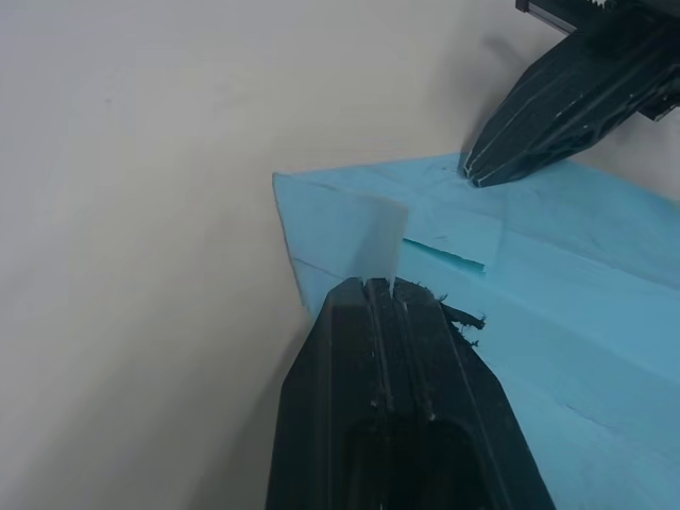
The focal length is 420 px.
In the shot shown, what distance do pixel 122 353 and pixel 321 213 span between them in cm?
5.6

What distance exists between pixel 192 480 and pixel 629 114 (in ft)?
0.49

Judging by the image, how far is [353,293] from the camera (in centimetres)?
7.8

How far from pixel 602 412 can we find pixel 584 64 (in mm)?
94

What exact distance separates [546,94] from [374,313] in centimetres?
9.2

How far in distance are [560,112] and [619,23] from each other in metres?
0.03

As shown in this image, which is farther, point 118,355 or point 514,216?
point 514,216

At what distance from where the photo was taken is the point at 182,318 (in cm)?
9.3

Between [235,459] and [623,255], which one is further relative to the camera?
[623,255]

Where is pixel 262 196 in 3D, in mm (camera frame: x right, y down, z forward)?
(-21, -16, 114)

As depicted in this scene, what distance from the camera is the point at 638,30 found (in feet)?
0.38

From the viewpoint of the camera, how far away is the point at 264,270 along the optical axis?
10.3cm

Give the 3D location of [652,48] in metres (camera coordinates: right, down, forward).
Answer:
(0.087, -0.057, 0.115)

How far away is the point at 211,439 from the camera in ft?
0.27

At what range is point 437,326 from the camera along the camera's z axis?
0.07m

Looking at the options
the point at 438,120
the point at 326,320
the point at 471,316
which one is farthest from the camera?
the point at 438,120

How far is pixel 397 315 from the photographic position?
7.2 cm

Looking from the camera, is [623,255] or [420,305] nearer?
[420,305]

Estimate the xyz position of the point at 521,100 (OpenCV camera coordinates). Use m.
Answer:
(0.054, -0.046, 0.123)

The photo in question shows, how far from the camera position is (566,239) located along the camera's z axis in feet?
0.41

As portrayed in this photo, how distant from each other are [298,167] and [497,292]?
6.6 cm

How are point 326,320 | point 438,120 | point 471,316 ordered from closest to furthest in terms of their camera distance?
point 326,320 < point 471,316 < point 438,120

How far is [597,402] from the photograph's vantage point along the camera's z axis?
0.309 feet
